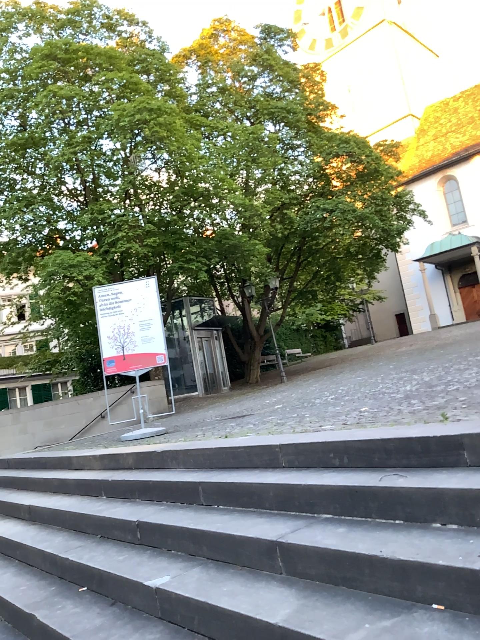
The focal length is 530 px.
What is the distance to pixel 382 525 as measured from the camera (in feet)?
7.02

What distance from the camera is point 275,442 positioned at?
128 inches

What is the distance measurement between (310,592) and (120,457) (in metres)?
2.89

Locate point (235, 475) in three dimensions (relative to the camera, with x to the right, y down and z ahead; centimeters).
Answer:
(-2, 102, 331)

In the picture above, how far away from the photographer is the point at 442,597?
5.57 feet

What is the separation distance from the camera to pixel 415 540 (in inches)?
75.9

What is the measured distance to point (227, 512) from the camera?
9.41ft

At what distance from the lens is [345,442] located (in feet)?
9.30

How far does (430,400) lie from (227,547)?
211cm

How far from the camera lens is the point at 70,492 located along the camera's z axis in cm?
441

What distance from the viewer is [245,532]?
98.1 inches

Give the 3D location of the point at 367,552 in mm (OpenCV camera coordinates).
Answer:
(465, 865, 1905)

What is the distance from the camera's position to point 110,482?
14.0 feet

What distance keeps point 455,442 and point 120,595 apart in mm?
1832

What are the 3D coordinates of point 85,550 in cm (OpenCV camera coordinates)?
(-97, 150, 333)
